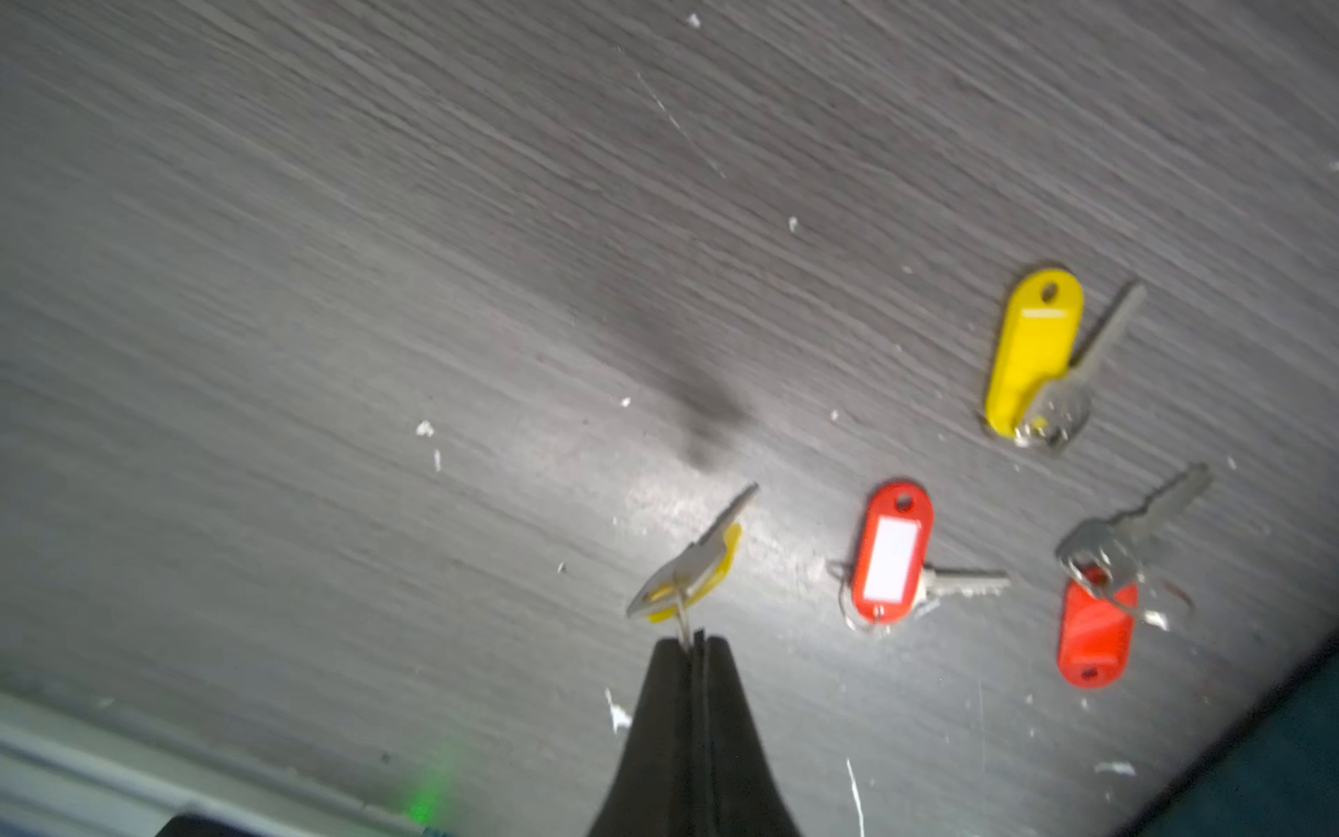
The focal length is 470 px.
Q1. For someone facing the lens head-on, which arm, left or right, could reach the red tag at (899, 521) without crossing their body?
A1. left

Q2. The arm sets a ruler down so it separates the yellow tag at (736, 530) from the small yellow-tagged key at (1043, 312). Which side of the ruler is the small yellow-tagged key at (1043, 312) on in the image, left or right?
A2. right

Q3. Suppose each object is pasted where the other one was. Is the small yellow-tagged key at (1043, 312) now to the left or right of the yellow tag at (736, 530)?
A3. left

